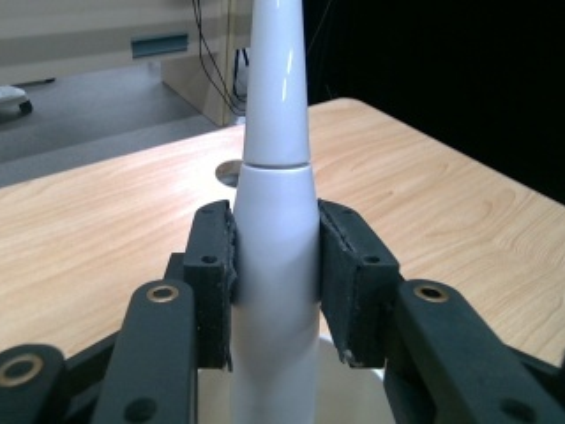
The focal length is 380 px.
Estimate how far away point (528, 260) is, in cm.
31.4
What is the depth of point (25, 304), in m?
0.252
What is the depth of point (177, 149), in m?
0.409
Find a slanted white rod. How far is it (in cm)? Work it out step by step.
Position in the image: (276, 211)
Edge pixels: (233, 211), (316, 212)
Size in pixels = sqrt((316 - 233)^2 + (212 - 211)^2) = 83 px
Real size ≈ 2.0 cm
Distance from the camera = focal length * real size / size in pixels = 380 * 2.0 / 83 = 9.2 cm
